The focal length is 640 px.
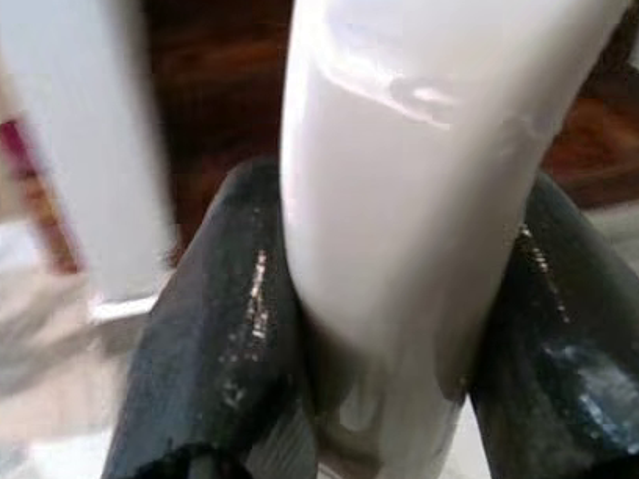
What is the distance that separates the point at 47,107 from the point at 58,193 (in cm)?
12.5

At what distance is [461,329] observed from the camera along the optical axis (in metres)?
0.06

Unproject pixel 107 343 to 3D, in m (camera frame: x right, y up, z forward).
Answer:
(-0.344, -0.167, 1.040)

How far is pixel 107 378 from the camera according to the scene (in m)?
1.03

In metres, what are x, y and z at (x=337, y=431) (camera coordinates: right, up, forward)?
(0.002, -0.021, 0.072)

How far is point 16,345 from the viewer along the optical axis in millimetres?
1097

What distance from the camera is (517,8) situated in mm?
74

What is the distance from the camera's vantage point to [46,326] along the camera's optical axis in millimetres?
1129

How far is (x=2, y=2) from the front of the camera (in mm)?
752

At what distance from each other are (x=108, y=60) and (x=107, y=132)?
96 mm

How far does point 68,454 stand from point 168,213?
1.223ft

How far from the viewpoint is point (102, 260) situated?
3.117 ft

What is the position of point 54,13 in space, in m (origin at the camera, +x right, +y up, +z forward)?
(-0.329, 0.281, 0.762)

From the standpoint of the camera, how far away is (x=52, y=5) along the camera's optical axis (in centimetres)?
75.9

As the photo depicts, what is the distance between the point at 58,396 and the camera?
1.00m
